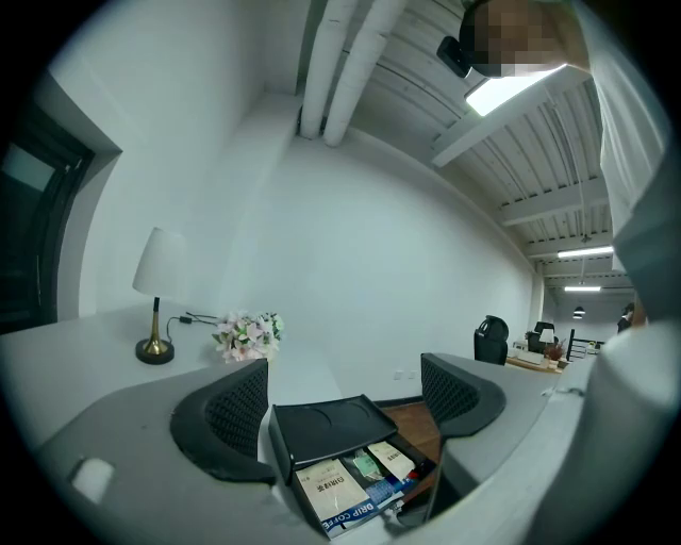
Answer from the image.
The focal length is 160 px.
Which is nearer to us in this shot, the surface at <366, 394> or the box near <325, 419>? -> It's the box near <325, 419>.
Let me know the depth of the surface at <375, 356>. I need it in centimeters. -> The depth is 127.6 cm.
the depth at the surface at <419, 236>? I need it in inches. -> That's 55.3 in.
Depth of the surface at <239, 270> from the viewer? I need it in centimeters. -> Depth: 98.0 cm.
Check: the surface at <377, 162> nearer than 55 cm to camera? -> nope
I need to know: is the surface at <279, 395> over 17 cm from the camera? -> yep
